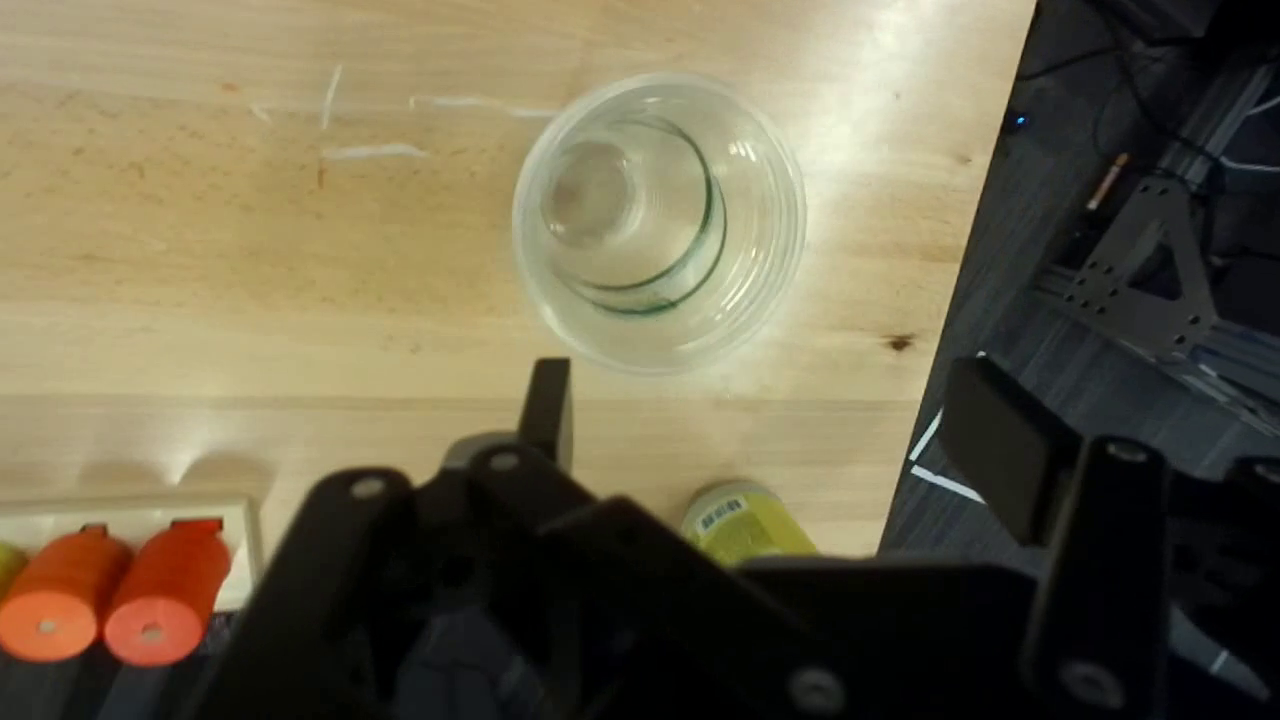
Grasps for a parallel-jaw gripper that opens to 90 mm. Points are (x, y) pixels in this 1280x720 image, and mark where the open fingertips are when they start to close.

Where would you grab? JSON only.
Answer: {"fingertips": [[563, 40], [627, 176]]}

